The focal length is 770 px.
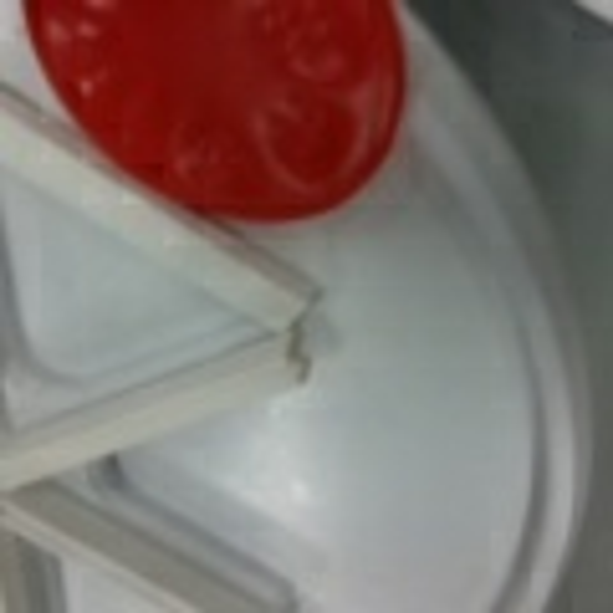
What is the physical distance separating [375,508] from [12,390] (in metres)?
0.089

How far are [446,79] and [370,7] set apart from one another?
2.2cm

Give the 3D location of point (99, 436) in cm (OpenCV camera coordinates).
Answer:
(-5.0, 2.3, 16.8)

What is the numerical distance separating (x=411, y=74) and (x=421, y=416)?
7.4 cm

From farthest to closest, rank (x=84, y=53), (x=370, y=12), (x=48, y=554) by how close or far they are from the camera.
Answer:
(x=48, y=554)
(x=84, y=53)
(x=370, y=12)

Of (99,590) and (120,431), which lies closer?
(120,431)

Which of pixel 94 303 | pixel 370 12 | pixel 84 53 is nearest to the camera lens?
pixel 370 12

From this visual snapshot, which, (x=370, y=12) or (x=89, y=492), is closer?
(x=370, y=12)

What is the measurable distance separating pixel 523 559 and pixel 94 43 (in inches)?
5.52

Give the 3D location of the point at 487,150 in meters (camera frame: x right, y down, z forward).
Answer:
(0.028, -0.033, 0.141)

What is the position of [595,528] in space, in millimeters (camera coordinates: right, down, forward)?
(96, 72, 285)

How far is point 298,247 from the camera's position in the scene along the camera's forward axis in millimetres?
158

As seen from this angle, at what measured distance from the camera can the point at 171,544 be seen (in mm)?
196

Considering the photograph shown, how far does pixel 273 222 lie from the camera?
15.1 cm

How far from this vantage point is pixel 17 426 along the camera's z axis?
0.182 metres

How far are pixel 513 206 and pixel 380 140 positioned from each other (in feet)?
0.095

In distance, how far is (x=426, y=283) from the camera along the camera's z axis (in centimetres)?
15.6

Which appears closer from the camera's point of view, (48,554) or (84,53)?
(84,53)

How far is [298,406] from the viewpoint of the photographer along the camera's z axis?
177 mm

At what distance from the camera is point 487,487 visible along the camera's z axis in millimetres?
175

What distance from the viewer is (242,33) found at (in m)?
0.134

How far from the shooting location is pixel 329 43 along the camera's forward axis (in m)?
0.128

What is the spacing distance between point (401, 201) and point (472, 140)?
0.018 meters
